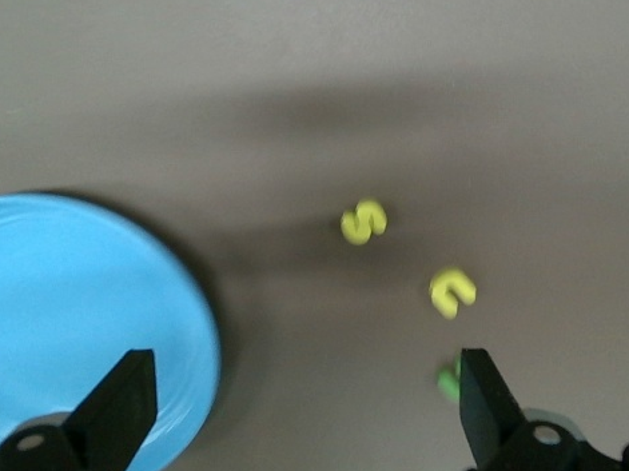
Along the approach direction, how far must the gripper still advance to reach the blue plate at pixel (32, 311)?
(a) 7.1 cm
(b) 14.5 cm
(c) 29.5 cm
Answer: b
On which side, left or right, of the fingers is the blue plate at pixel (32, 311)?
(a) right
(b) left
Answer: b
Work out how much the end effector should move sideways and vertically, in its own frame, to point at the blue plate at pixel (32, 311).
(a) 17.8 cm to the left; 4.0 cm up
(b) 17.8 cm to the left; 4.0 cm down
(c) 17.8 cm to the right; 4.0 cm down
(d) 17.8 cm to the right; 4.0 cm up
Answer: b
